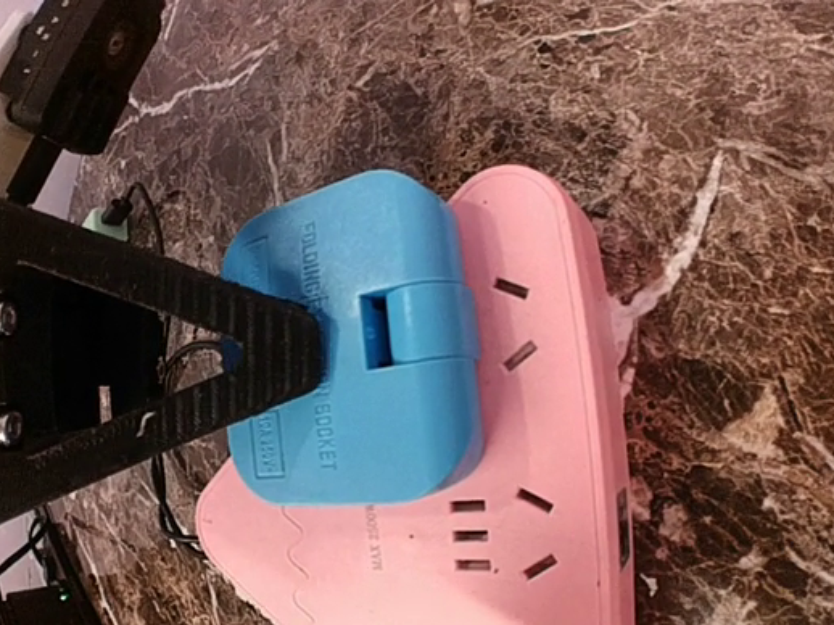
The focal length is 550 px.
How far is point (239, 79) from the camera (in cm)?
22.8
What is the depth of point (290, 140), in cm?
20.1
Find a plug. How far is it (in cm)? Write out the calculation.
Pixel: (356, 363)
Edge pixels: (345, 178), (357, 505)
Span in pixels = √((357 − 345)² + (505 − 178)²) = 327 px
Actual span ≈ 6.5 cm
Distance = focal length × actual span / span in pixels = 550 × 6.5 / 327 = 10.9 cm
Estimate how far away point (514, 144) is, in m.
0.138
